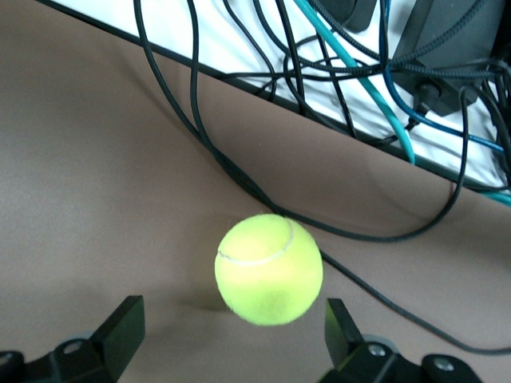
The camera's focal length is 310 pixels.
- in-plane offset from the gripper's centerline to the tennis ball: Right by 0.6 inches and up by 0.9 inches
